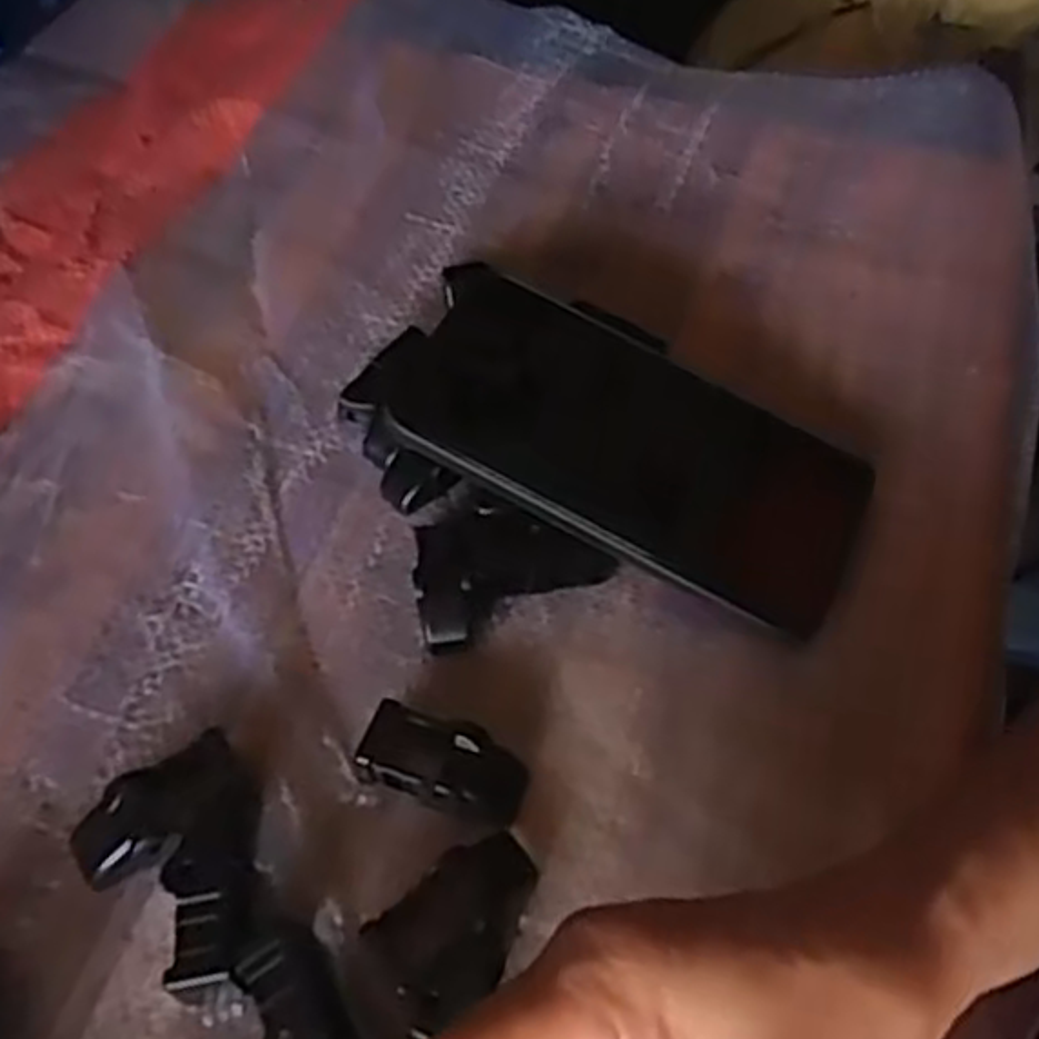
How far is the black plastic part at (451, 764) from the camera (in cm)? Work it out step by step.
Edge pixels: (362, 734), (527, 789)
Actual span ≈ 5.2 cm
Apparent span = √((527 - 362)² + (789 - 734)²) = 174 px
Focal length ≈ 1120 px
Depth = focal length · actual span / apparent span = 1120 · 5.2 / 174 = 33.5 cm
